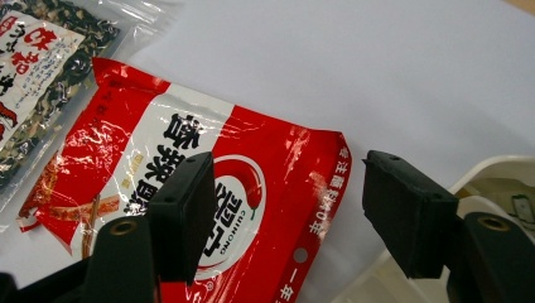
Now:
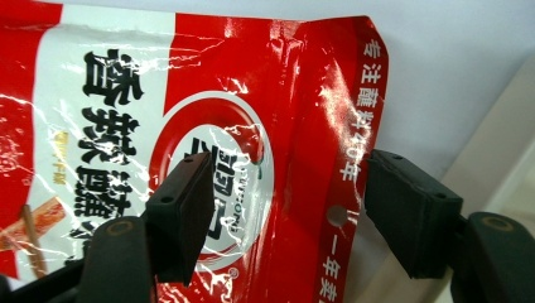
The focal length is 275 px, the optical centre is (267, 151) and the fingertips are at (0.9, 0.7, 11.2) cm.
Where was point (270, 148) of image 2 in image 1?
[265, 201]
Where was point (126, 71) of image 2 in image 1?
[193, 130]
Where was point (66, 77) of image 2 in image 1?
[157, 124]
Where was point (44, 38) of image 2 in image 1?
[154, 99]
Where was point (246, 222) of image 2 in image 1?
[232, 249]
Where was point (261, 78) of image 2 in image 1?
[273, 156]
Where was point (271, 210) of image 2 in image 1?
[253, 244]
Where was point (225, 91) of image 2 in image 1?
[249, 158]
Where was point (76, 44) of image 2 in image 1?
[170, 107]
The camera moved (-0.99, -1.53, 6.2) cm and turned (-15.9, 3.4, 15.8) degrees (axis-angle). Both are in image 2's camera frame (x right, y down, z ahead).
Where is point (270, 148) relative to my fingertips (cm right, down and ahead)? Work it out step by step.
In image 1: (265, 201)
Lens distortion: small
Without the rotation = (265, 201) rotated by (15.9, -3.4, -15.8) degrees = (252, 126)
Shift in y = 126 − 148 = -22 px
Pixels from centre = 126 − 151 = -25 px
Depth = (focal length × move down − pixels from centre × move ahead) ÷ shift = (275 × (-1.53) − (-25) × 6.2) ÷ (-22) = (-420.75 − (-155)) ÷ (-22) = -265.75 ÷ (-22) = 12.1 cm
Right of the camera = (x − centre x) × depth ÷ focal length = (270 − 267) × 12.1 ÷ 275 = 0.1 cm
Down from the camera = (y − centre y) × depth ÷ focal length = (148 − 151) × 12.1 ÷ 275 = -0.1 cm
Offset = (right, down, depth) − fingertips = (0.1, -0.1, 12.1) − (0.9, 0.7, 11.2) = (-0.8, -0.8, 0.9) cm
Between the fingers? maybe
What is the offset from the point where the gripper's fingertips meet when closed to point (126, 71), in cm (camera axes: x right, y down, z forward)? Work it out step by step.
In image 1: (193, 130)
Lens distortion: small
Without the rotation = (193, 130) rotated by (15.9, -3.4, -15.8) degrees = (157, 75)
Shift in x = 157 − 126 = 31 px
Pixels from centre = 157 − 267 = -110 px
Depth = (focal length × move right − pixels from centre × move ahead) ÷ shift = (275 × (-0.99) − (-110) × 6.2) ÷ 31 = (-272.25 − (-682)) ÷ 31 = 409.75 ÷ 31 = 13.2 cm
Right of the camera = (x − centre x) × depth ÷ focal length = (126 − 267) × 13.2 ÷ 275 = -6.8 cm
Down from the camera = (y − centre y) × depth ÷ focal length = (71 − 151) × 13.2 ÷ 275 = -3.8 cm
Offset = (right, down, depth) − fingertips = (-6.8, -3.8, 13.2) − (0.9, 0.7, 11.2) = (-7.7, -4.5, 2.0) cm
Between the fingers? no
